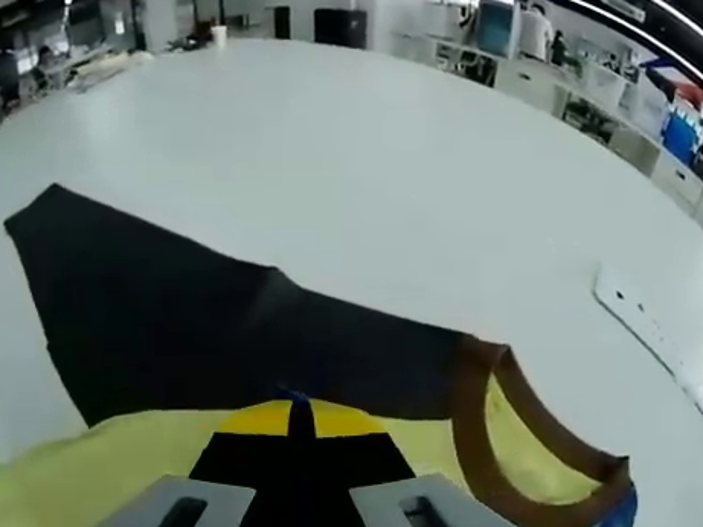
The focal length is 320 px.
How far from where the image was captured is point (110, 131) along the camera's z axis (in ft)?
1.21

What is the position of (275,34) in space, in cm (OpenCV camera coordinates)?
(-69.8, -239.7, 267.3)

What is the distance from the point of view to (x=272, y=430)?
82 millimetres

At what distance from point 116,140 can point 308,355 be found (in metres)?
0.42

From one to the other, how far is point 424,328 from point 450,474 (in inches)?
3.29

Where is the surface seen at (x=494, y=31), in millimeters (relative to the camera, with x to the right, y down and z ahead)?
(974, -1437, 1501)

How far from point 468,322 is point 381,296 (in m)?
0.06

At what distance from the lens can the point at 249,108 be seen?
0.41 meters

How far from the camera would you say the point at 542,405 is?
0.15 meters

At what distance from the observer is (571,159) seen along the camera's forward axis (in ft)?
1.40

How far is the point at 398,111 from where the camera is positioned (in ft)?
1.46

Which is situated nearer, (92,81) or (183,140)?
(183,140)

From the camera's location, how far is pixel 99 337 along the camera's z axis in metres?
0.15

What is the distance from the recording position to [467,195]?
29.3 centimetres

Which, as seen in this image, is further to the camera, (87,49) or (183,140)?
(87,49)

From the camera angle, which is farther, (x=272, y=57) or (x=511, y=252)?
(x=272, y=57)

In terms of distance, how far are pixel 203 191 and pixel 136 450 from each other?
8.78 inches

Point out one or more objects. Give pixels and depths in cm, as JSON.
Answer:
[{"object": "brown collar", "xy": [536, 480], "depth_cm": 11.8}, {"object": "dark template", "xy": [186, 320], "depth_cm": 16.7}, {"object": "white table", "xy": [430, 183], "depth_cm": 30.1}]
